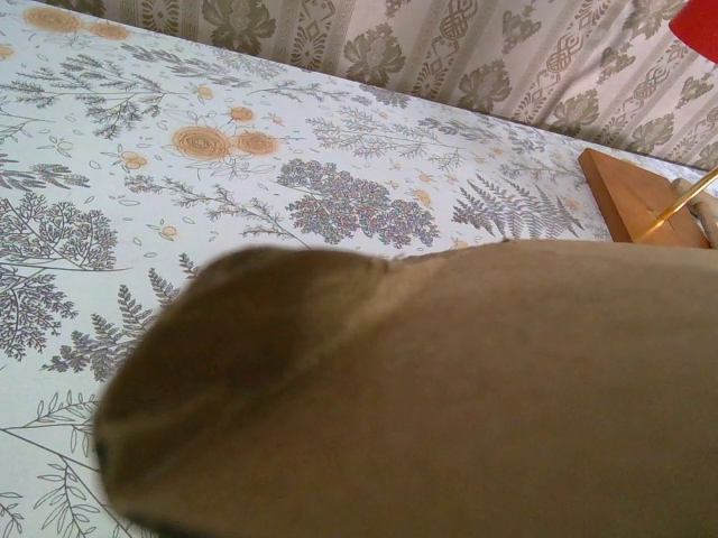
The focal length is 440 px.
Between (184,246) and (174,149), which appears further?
(174,149)

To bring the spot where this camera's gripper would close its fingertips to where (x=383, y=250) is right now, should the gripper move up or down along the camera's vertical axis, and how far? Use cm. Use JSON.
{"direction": "up", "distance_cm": 4.8}

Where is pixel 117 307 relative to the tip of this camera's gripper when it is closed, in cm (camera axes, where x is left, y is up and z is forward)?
(12.7, 1.5, 12.7)

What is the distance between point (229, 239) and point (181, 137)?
0.103 m

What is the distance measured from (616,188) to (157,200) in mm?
453

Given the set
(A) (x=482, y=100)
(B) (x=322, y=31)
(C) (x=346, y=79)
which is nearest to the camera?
(B) (x=322, y=31)

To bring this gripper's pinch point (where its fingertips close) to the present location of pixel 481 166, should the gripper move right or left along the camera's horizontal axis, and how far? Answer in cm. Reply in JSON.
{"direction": "right", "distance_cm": 11.8}

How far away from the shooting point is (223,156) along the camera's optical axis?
321mm

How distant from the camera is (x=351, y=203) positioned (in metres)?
0.335

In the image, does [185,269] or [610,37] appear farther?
[610,37]

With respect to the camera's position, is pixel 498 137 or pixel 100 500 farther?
pixel 498 137

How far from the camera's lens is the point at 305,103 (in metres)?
0.406

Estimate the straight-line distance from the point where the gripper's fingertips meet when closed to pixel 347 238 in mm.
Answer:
224

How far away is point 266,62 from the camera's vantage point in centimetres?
43.1

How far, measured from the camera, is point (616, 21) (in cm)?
47.7

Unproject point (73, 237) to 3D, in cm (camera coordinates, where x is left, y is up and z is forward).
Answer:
(15.9, 1.8, 23.8)

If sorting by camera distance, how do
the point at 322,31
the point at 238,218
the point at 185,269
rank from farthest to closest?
the point at 322,31 > the point at 238,218 > the point at 185,269

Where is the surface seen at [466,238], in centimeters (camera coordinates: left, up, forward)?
(-8.3, 2.5, 35.3)

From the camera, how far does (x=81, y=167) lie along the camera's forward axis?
0.887 feet

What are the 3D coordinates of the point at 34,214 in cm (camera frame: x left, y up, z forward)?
(18.2, 3.0, 23.9)

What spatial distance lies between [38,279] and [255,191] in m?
0.140

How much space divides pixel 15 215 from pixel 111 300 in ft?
0.250

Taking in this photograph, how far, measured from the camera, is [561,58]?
1.647 ft

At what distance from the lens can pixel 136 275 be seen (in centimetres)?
23.6

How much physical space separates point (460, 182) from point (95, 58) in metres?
0.323

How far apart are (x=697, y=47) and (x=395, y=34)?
0.265 meters

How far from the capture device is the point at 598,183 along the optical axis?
0.480 metres
